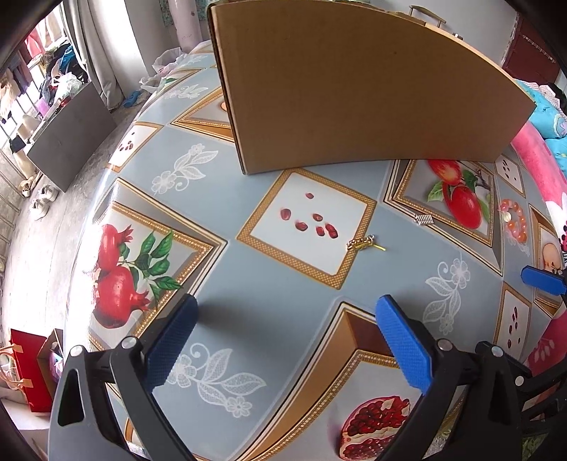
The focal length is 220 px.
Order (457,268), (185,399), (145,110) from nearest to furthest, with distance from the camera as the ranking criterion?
1. (185,399)
2. (457,268)
3. (145,110)

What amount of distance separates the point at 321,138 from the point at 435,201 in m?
0.101

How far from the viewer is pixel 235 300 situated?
113mm

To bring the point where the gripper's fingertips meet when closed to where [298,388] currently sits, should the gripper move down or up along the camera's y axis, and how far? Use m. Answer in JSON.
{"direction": "down", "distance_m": 0.043}

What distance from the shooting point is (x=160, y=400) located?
87 millimetres

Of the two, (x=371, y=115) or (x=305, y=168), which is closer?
(x=371, y=115)

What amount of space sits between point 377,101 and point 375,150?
45 millimetres

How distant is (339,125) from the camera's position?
0.114 m

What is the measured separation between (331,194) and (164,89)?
276 millimetres

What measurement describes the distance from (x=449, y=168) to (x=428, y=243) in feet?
0.304

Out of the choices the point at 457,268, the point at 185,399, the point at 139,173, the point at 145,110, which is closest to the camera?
the point at 185,399

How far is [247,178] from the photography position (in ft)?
0.477

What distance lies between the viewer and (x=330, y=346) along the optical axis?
0.102 m

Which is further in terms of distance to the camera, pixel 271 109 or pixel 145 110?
pixel 145 110

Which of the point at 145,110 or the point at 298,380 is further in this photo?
the point at 145,110

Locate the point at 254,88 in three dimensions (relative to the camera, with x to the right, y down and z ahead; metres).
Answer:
(-0.014, -0.071, 0.085)

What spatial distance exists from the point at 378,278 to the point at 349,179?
0.071 m

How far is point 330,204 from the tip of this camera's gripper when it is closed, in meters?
0.064

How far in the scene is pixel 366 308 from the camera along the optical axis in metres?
0.110

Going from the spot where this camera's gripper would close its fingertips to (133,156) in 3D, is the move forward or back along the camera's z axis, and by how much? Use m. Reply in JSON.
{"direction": "forward", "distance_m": 0.031}

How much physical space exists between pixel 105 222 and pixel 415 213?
23.9cm

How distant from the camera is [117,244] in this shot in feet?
0.414

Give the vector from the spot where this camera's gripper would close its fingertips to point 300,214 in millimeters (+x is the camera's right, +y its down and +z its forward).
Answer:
(11, -50, 3)

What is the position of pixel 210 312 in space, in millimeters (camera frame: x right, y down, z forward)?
(-40, 41, 110)

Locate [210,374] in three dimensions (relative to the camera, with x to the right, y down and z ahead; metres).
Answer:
(-0.039, 0.073, 0.096)

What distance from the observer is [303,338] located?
105mm

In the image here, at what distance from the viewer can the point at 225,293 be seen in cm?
11.5
